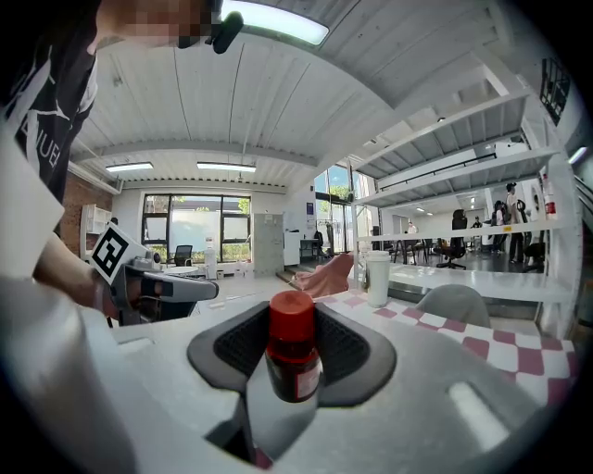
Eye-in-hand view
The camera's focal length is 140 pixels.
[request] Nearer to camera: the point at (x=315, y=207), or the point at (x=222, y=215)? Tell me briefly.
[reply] The point at (x=222, y=215) is closer to the camera.
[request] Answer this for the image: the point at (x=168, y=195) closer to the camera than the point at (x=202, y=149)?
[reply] no
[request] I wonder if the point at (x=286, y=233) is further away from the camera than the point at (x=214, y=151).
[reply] yes
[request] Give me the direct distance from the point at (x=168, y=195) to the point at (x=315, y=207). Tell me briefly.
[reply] That's roughly 5.16 meters.
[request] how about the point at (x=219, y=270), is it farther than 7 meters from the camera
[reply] no
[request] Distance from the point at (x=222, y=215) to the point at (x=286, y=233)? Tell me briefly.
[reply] Just about 2.17 meters.
